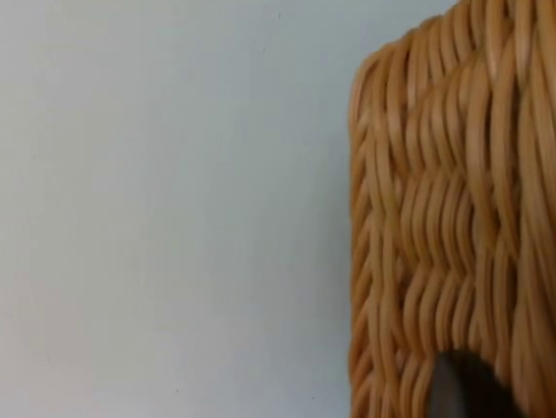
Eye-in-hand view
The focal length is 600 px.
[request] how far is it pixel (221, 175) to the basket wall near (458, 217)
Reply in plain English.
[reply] The distance of pixel (221, 175) from the basket wall near (458, 217) is about 169 mm.
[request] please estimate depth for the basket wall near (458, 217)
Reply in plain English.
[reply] The basket wall near (458, 217) has a depth from the camera of 115 mm.
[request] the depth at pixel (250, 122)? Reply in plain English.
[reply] The photo places pixel (250, 122) at a depth of 285 mm.
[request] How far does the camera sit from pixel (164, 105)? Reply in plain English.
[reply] From the lens, pixel (164, 105) is about 255 mm away.
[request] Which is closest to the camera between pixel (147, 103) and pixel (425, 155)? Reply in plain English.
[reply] Of pixel (425, 155) and pixel (147, 103), the one nearer the lens is pixel (425, 155).
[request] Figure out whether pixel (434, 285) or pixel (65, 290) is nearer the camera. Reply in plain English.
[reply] When pixel (65, 290) and pixel (434, 285) are compared by distance to the camera, the closer is pixel (434, 285).
